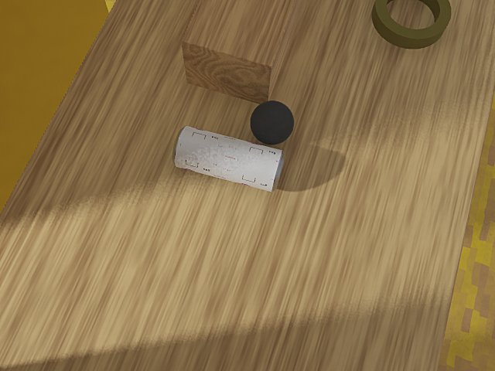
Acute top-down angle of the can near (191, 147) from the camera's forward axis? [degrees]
78
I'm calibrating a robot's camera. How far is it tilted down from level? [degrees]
68
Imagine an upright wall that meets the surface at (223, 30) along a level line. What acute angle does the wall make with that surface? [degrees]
90
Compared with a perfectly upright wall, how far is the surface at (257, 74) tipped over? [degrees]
0
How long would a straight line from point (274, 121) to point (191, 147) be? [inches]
4.2
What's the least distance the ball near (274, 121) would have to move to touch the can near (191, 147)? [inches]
0.3
